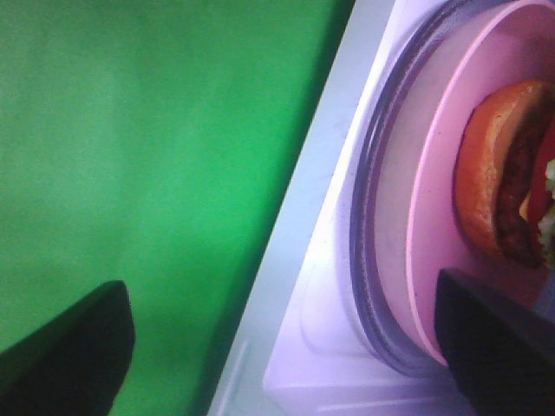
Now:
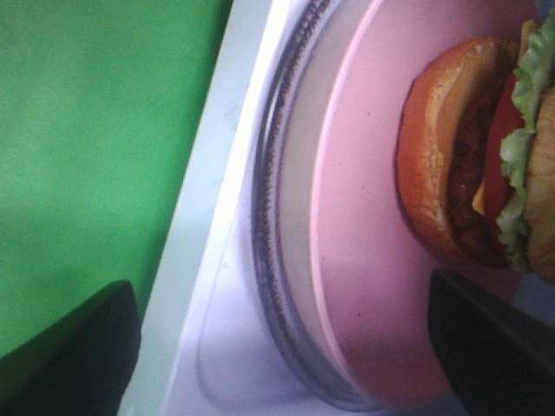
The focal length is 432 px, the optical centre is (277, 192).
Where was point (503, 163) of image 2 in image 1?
[547, 180]
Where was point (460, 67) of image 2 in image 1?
[515, 102]
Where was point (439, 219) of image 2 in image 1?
[488, 222]
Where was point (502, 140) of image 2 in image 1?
[548, 163]
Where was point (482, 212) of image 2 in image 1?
[525, 218]
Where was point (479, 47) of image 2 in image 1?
[530, 87]
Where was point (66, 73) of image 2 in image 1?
[219, 84]
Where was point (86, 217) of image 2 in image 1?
[217, 195]
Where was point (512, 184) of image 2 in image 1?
[552, 197]
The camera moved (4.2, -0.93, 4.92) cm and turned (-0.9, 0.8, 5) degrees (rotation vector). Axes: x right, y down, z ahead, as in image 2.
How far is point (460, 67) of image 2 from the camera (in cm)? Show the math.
Same point in image 1: (515, 102)
Lens distortion: small
Corrected for the turn = (515, 102) rotated by (0.9, -0.8, -5) degrees = (499, 76)
Disparity in x = 499 - 460 = 39 px
Pixels from centre = 499 - 277 = 222 px
Depth = (focal length * move right - pixels from centre * move ahead) / disparity = (432 * 4.2 - 222 * 4.92) / 39 = (1814.4 - 1092.24) / 39 = 722.16 / 39 = 18.5 cm
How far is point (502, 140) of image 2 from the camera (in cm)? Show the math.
Same point in image 1: (548, 163)
Lens distortion: small
Corrected for the turn = (548, 163) rotated by (0.9, -0.8, -5) degrees = (536, 133)
Disparity in x = 536 - 502 = 34 px
Pixels from centre = 536 - 277 = 259 px
Depth = (focal length * move right - pixels from centre * move ahead) / disparity = (432 * 4.2 - 259 * 4.92) / 34 = (1814.4 - 1274.28) / 34 = 540.12 / 34 = 15.9 cm
